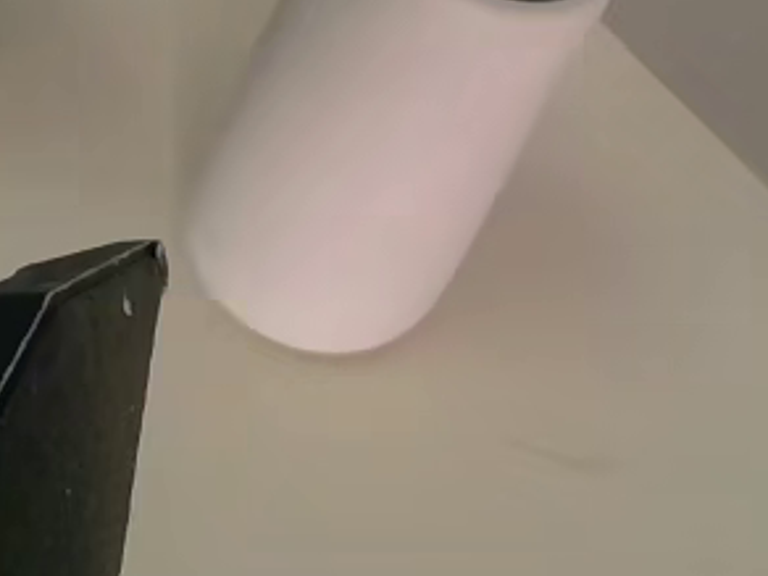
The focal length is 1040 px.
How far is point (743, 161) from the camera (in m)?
0.405
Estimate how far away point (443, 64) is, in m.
0.199
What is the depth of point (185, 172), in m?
0.312
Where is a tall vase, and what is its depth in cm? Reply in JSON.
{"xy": [395, 93], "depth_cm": 21.0}
